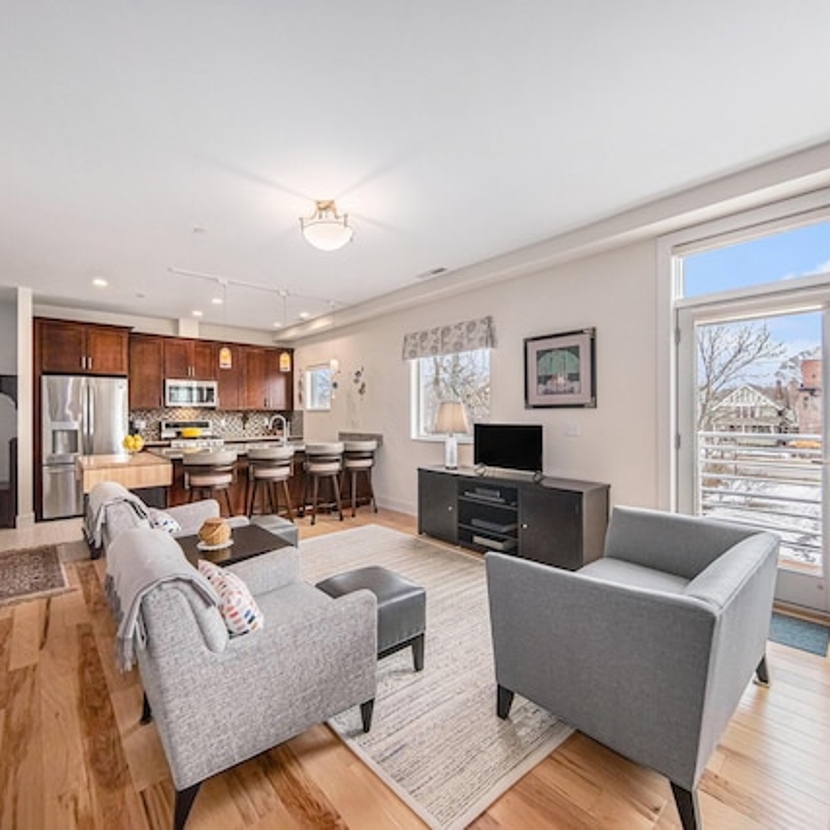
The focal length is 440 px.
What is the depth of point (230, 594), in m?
1.573
